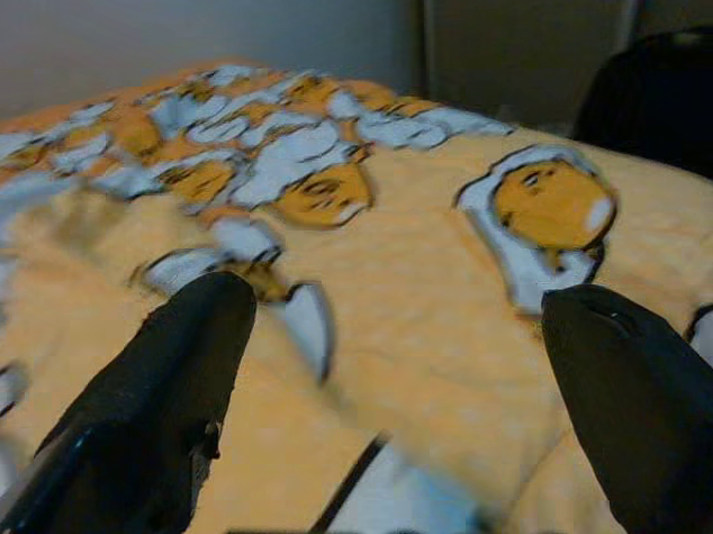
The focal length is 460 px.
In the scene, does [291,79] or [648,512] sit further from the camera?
[291,79]

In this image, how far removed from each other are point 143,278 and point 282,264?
0.115 metres

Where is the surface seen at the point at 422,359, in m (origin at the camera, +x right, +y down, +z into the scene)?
(0.044, 0.062, 0.305)

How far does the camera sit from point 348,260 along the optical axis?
39.9 cm

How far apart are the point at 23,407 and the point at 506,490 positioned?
10.66 inches

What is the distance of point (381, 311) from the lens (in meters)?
0.345

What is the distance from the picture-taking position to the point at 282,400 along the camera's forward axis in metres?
0.242

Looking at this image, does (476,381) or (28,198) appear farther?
(28,198)

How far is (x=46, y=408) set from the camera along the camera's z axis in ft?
0.844

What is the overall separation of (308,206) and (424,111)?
27.3cm

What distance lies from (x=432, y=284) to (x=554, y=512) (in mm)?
171

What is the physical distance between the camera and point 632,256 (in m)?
0.351

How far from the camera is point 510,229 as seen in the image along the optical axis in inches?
15.42

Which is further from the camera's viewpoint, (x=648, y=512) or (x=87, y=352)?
(x=87, y=352)

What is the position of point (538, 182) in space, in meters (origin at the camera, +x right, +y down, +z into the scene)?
(0.174, -0.080, 0.438)

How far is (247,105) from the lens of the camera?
0.819 metres

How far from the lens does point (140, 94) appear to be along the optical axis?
1.029 metres

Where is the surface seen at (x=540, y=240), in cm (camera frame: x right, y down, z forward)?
(15.1, -2.2, 37.7)

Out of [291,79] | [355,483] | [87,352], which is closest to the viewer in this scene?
[355,483]

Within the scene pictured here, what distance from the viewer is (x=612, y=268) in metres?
0.345

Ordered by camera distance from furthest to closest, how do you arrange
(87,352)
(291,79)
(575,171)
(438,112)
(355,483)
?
(291,79) > (438,112) > (575,171) > (87,352) > (355,483)

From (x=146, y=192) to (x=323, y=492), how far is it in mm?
377

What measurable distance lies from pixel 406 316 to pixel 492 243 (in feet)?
0.344
